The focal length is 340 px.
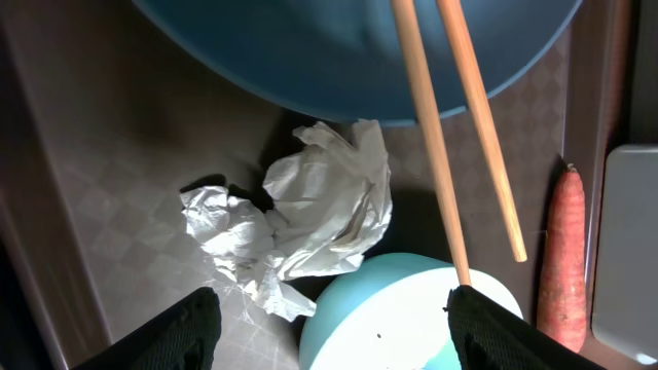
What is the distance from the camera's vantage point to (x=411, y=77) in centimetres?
11.4

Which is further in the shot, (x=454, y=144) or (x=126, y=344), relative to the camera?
(x=454, y=144)

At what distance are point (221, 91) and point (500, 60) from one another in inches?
4.59

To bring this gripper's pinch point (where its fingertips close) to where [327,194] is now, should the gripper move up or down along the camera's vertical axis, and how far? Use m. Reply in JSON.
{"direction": "up", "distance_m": 0.030}

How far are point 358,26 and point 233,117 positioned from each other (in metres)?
0.071

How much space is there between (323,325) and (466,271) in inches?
2.61

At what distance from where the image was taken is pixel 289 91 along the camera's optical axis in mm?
110

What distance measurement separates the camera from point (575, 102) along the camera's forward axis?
0.684ft

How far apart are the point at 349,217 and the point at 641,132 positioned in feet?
0.731

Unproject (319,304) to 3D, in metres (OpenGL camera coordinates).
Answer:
(-0.006, -0.060, -0.167)

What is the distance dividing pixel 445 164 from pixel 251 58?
78 millimetres

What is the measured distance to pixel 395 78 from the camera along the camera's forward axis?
14.4cm

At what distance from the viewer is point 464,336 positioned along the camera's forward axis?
7.7cm

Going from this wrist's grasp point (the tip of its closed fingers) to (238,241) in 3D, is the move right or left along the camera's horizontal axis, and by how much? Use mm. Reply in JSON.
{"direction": "left", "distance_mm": 38}

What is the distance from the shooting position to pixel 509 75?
0.424 feet

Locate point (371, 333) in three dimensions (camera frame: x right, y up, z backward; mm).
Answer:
(21, -79, -177)

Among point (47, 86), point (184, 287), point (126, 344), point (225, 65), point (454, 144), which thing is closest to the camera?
point (126, 344)

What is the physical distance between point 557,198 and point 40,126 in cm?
27.0

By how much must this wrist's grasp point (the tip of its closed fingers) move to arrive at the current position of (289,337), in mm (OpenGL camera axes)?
(-22, -48, -85)

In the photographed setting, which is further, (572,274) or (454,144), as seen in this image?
(572,274)

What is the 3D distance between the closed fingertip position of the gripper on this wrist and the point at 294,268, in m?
0.034

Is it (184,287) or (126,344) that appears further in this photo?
(184,287)

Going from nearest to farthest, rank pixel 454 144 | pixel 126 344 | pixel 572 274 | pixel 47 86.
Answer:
pixel 126 344 → pixel 47 86 → pixel 454 144 → pixel 572 274

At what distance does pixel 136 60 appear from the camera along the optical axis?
0.431 feet

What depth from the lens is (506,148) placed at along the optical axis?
0.658 ft

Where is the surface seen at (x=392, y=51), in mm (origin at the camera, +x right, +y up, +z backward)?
(28, 63, -156)

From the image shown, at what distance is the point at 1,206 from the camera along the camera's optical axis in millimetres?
116
